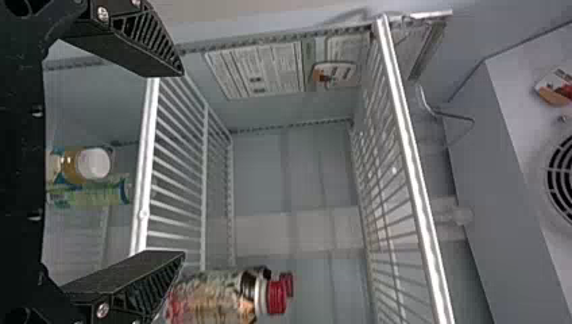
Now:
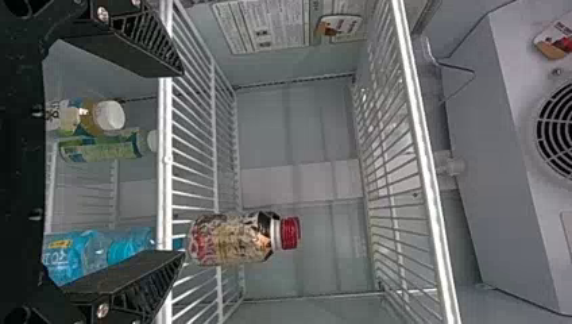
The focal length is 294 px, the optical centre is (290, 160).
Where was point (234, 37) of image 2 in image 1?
[227, 83]
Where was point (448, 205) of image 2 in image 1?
[457, 257]
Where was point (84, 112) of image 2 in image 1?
[66, 160]
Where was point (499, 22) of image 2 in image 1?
[497, 68]
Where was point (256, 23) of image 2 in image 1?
[250, 70]
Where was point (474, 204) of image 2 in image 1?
[485, 257]
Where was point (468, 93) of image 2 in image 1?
[471, 139]
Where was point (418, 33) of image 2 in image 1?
[415, 78]
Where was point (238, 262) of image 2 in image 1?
out of view
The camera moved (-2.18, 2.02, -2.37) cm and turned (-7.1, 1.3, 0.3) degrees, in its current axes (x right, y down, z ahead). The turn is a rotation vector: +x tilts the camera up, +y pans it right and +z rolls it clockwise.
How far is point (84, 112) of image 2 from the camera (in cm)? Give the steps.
Same point in image 1: (66, 160)
Lens distortion: small
Without the rotation = (66, 160) rotated by (7.1, -1.3, -0.3) degrees = (53, 124)
Parallax in x = 53 - 84 = -31 px
Pixels from centre = 53 - 290 = -237 px
Depth = (focal length × move right - pixels from centre × move ahead) / parallax = (294 × (-2.18) - (-237) × (-2.37)) / (-31) = (-640.92 - 561.69) / (-31) = -1202.61 / (-31) = 38.8 cm
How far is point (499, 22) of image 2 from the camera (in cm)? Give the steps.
Same point in image 1: (497, 68)
Lens distortion: small
Without the rotation = (497, 68) rotated by (7.1, -1.3, -0.3) degrees = (496, 27)
Parallax in y = 27 - 22 = 5 px, too small to triangulate
Depth ≈ 46.8 cm
